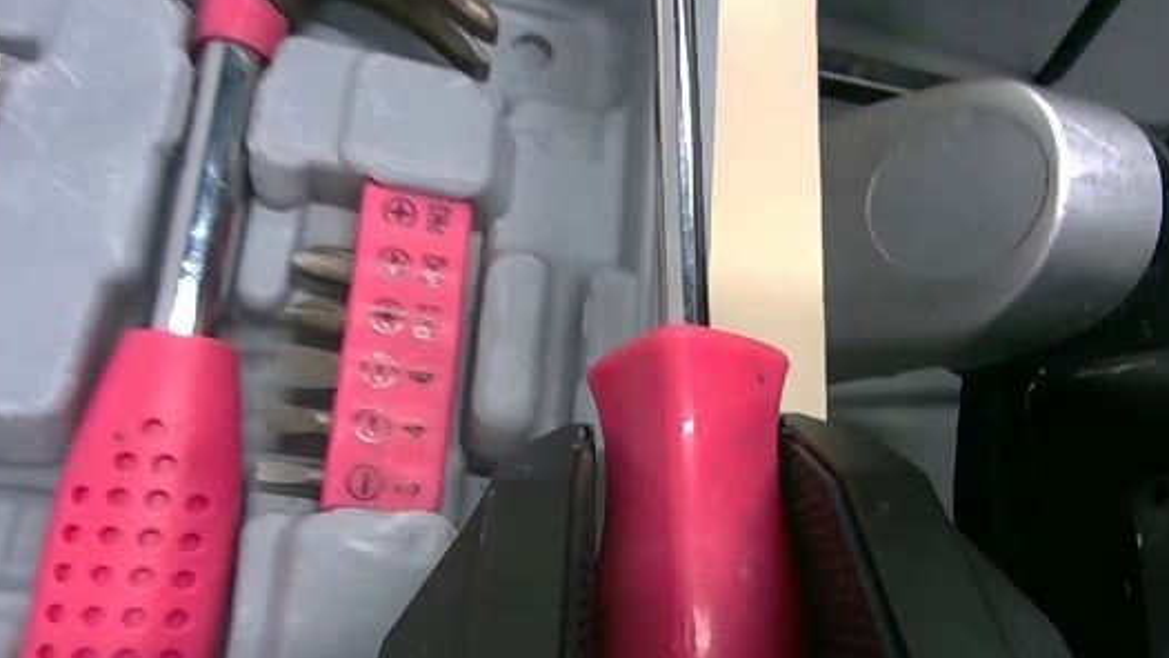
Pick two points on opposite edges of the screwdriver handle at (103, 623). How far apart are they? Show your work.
Actual span ~ 2.3 cm
Edge pixels: (30, 611), (218, 644)
Apparent span = sqrt((218 - 30)**2 + (644 - 611)**2) = 191 px
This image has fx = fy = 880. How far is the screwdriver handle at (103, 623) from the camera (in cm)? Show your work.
Depth = focal length * actual span / apparent span = 880 * 2.3 / 191 = 10.6 cm
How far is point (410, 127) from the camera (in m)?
0.134
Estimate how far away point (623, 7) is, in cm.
15.6
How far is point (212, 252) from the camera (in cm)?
12.6
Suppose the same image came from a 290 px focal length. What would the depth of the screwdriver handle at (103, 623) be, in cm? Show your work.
Depth = focal length * actual span / apparent span = 290 * 2.3 / 191 = 3.5 cm
